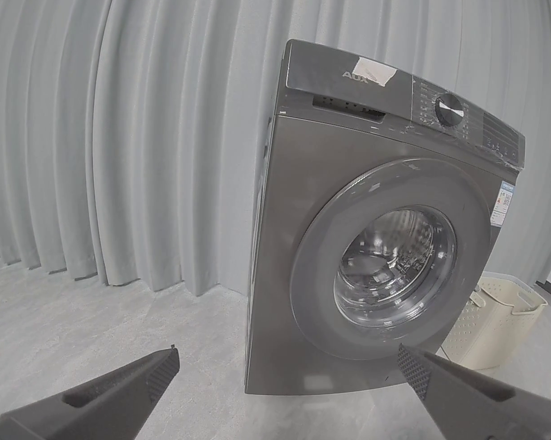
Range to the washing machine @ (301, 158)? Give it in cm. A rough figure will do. 36
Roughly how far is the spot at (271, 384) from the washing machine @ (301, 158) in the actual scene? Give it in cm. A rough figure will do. 58
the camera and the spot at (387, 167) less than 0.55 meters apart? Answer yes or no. Yes
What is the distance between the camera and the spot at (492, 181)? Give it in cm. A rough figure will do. 39
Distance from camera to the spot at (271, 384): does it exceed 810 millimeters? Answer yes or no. No
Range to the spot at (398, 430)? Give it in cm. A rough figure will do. 47
